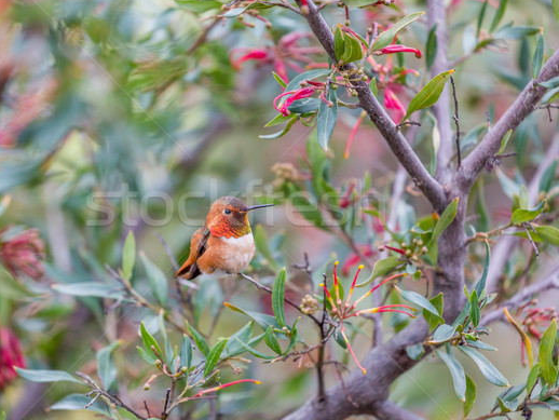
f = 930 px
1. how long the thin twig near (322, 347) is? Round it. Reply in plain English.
Maybe 2 inches.
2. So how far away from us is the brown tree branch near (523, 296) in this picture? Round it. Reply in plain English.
The depth is 16 inches.
